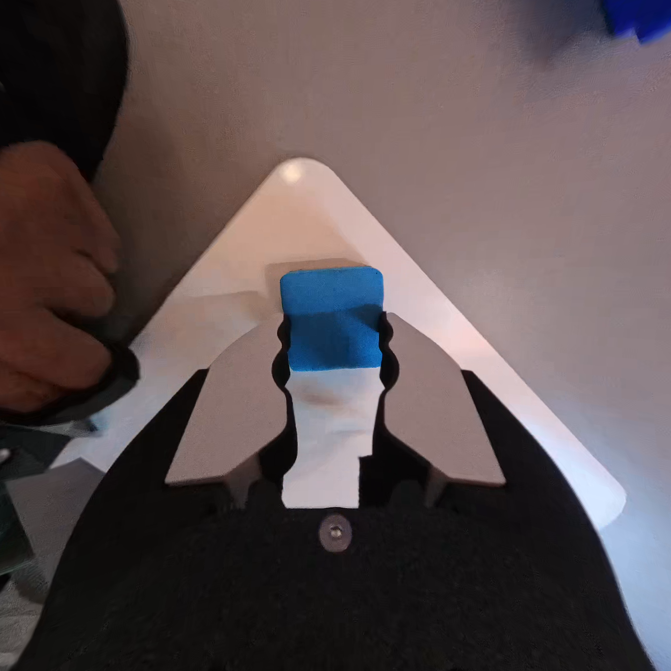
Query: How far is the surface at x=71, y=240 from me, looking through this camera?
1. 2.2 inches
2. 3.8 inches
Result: 2.
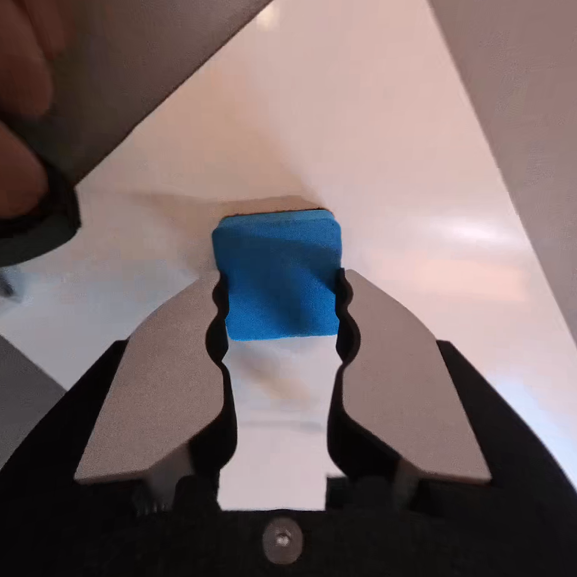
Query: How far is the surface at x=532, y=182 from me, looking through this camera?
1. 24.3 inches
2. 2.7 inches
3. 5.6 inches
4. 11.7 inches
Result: 3.
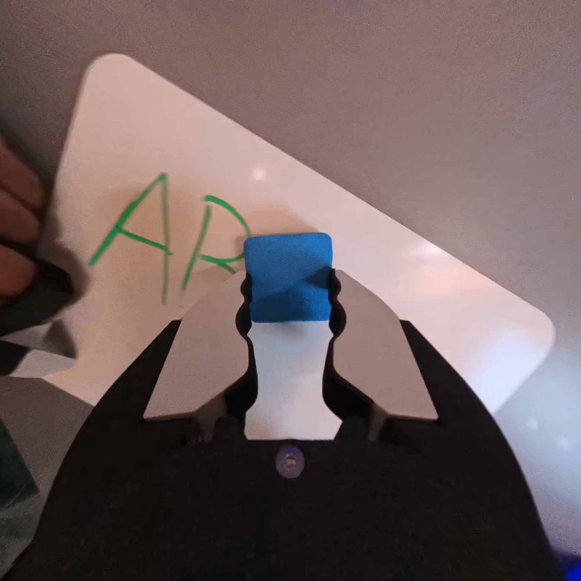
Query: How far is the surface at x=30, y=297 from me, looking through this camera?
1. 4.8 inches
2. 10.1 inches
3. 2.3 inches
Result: 1.
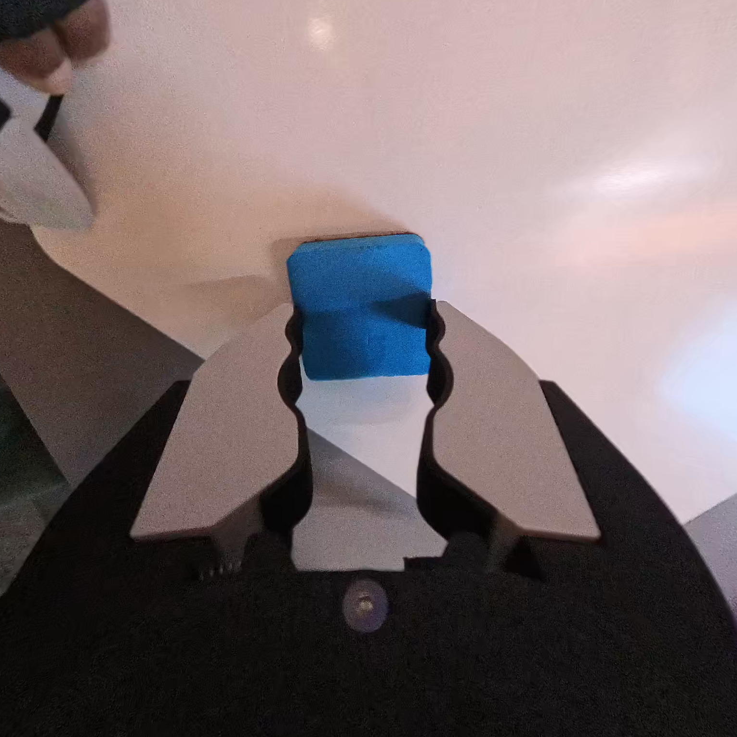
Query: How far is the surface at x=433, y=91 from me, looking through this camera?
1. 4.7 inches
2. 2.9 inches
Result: 1.
